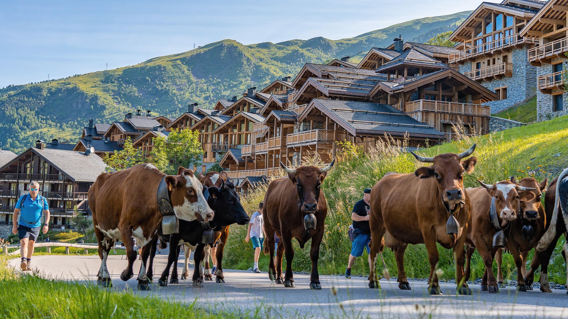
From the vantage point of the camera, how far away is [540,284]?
8.98 m

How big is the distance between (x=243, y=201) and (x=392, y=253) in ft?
32.6

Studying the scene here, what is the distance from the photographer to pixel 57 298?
638 cm

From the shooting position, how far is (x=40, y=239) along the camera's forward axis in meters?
64.2

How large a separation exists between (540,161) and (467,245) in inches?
277

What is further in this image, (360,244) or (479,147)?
(479,147)

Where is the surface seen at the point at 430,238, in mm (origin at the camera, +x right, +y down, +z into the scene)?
(2026, 1090, 7749)

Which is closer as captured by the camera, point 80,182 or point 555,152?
point 555,152

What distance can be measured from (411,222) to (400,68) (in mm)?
43518

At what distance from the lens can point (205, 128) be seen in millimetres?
78102

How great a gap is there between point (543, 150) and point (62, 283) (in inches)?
564

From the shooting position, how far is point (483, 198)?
938cm

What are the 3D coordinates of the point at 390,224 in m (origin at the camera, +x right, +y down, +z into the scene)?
(1.68, 1.03, 8.84)

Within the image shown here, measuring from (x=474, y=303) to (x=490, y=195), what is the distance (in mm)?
3257

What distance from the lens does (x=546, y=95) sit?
152ft

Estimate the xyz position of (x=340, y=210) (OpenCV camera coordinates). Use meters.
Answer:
(1.60, 1.44, 15.83)

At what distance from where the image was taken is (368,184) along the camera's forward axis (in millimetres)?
16708

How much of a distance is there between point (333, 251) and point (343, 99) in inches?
1262

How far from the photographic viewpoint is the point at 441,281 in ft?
39.0

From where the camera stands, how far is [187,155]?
61748 millimetres

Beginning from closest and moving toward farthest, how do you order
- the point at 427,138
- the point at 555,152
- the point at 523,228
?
1. the point at 523,228
2. the point at 555,152
3. the point at 427,138

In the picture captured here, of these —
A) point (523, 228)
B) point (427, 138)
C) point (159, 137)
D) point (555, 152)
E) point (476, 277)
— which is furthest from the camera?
point (159, 137)

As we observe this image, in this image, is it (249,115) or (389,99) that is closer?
(389,99)
